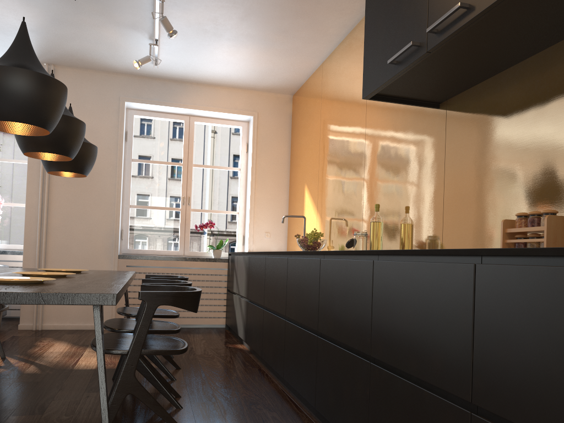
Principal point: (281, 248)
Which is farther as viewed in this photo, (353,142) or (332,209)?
(332,209)

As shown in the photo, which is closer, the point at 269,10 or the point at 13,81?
the point at 13,81

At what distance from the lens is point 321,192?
4.67 metres

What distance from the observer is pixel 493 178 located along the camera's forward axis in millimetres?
2314

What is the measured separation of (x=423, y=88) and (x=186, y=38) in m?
2.66

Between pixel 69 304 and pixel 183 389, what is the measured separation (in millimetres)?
1360

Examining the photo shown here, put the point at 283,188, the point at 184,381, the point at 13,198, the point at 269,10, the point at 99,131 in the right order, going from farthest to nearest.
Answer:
1. the point at 13,198
2. the point at 283,188
3. the point at 99,131
4. the point at 269,10
5. the point at 184,381

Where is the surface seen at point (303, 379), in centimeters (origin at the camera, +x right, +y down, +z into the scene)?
(12, 74, 272)

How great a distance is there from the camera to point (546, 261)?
1114mm

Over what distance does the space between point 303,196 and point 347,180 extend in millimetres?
1216

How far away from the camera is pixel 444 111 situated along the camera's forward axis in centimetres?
273

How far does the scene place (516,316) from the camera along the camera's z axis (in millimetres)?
1170

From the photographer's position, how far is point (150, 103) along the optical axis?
17.7 ft

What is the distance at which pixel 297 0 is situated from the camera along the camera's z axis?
367 cm

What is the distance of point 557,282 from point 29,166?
525cm

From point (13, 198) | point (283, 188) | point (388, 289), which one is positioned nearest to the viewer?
point (388, 289)

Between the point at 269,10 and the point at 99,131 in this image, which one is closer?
the point at 269,10

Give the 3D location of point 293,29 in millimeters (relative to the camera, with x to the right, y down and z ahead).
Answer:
(96, -1859, 4140)

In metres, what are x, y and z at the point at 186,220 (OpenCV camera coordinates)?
(-1.12, -0.32, 5.73)

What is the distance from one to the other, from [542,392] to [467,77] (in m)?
1.76

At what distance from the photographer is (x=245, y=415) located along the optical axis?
2.59 m

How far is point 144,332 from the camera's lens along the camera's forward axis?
219 centimetres

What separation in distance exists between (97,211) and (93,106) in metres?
1.13
